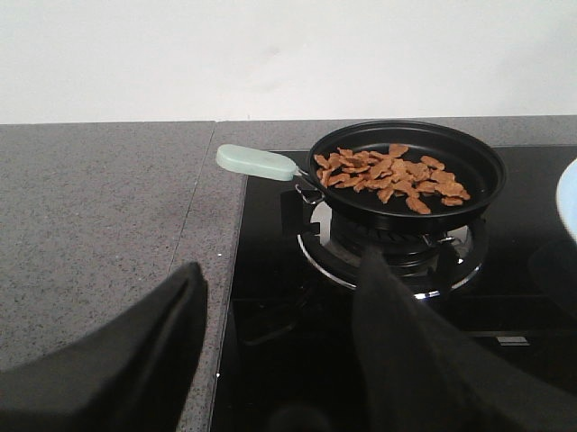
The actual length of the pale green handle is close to 7 centimeters.
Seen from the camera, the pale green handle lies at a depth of 34 centimeters.
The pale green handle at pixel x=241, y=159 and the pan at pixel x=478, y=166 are 22 centimeters apart.
